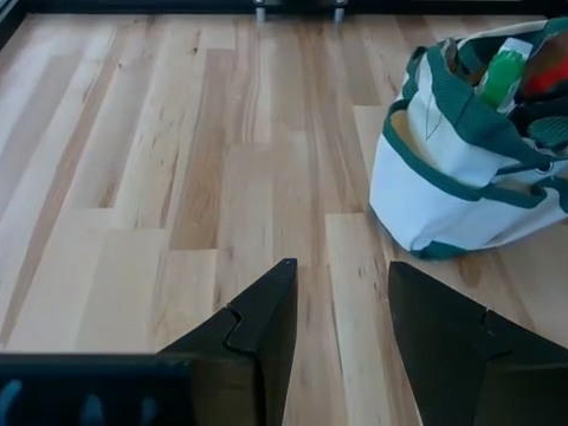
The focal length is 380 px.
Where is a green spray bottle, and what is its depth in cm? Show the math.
Position in the image: (505, 69)
Opposite edges: (489, 64), (520, 81)
Size in pixels = √((520 − 489)² + (81 − 64)²) = 35 px
Physical size ≈ 1.8 cm
Distance = focal length × physical size ÷ size in pixels = 380 × 1.8 ÷ 35 = 19.5 cm
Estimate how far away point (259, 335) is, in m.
0.066
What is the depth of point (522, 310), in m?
0.284
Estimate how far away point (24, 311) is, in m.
0.269
